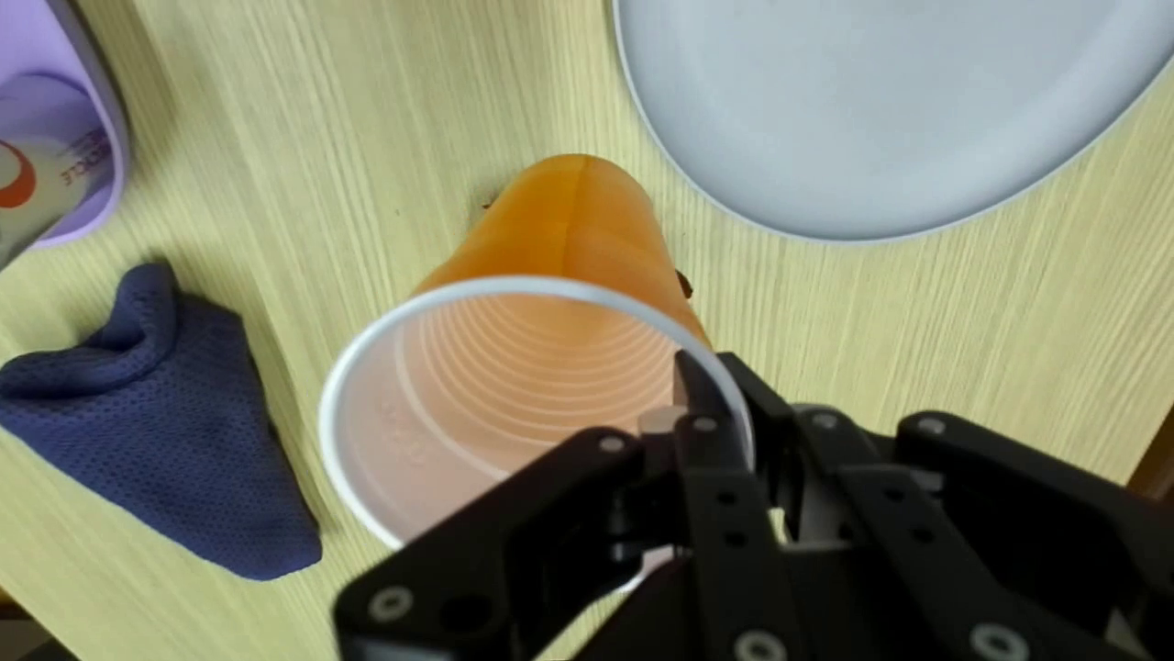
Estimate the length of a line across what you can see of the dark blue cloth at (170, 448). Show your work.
Actual span ≈ 12.2 cm
Opposite edges: (125, 510), (248, 344)
Span in pixels = √((248 - 125)² + (510 - 344)²) = 207 px
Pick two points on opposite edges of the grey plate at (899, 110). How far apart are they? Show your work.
Actual span ≈ 22.9 cm
Opposite edges: (646, 121), (1114, 121)
Span in pixels = 1114 - 646 = 468 px
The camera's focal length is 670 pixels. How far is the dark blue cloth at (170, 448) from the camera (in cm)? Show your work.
Depth = focal length × actual span / span in pixels = 670 × 12.2 / 207 = 39.5 cm
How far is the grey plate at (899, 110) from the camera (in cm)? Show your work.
Depth = focal length × actual span / span in pixels = 670 × 22.9 / 468 = 32.8 cm
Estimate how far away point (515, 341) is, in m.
0.209
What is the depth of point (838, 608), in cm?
8.7
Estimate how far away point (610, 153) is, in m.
0.341
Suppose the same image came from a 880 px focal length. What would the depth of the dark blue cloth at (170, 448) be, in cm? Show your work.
Depth = focal length × actual span / span in pixels = 880 × 12.2 / 207 = 51.9 cm
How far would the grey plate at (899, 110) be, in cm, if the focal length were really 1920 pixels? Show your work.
Depth = focal length × actual span / span in pixels = 1920 × 22.9 / 468 = 93.9 cm
